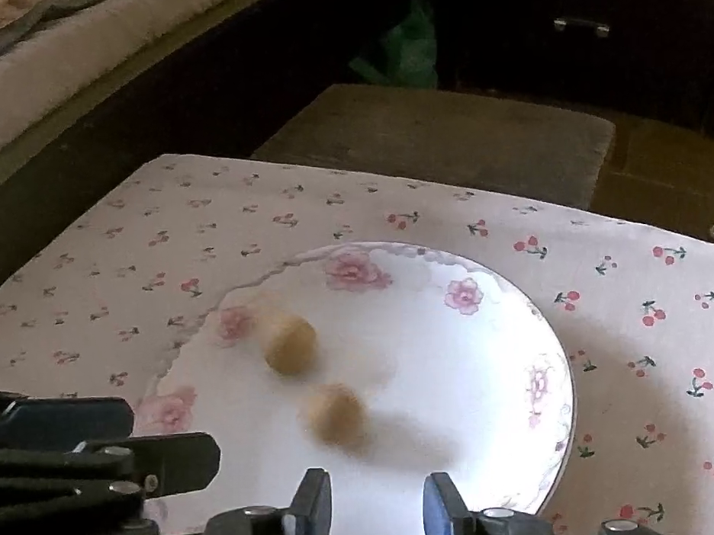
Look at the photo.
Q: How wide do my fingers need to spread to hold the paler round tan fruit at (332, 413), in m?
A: 0.027 meters
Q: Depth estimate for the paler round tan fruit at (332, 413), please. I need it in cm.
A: 24.5 centimeters
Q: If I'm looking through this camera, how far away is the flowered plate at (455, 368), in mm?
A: 263 millimeters
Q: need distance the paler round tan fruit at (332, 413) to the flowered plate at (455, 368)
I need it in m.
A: 0.061 meters
